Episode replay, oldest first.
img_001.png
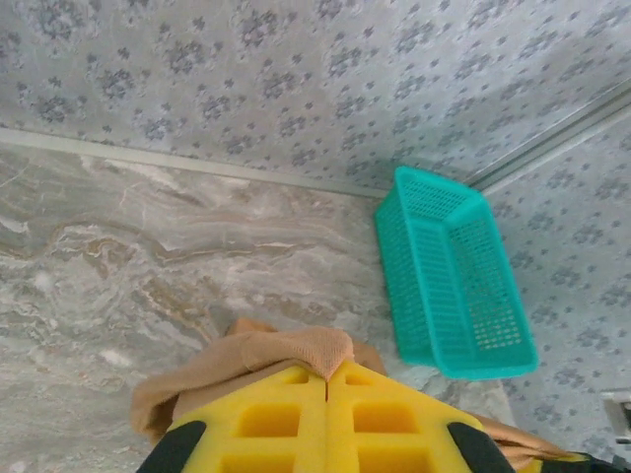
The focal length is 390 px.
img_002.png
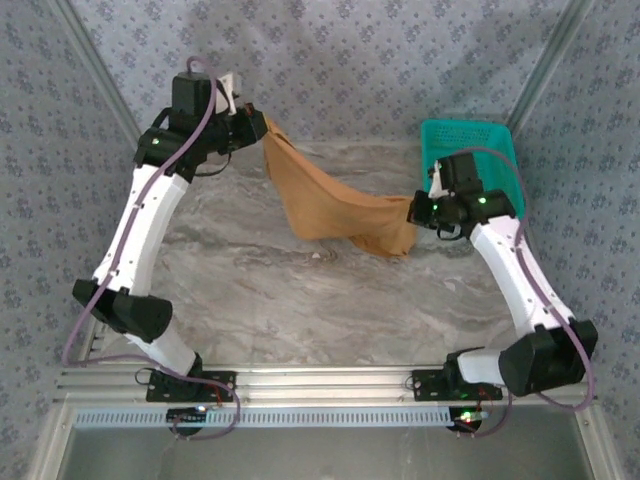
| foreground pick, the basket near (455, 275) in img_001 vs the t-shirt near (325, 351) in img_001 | t-shirt |
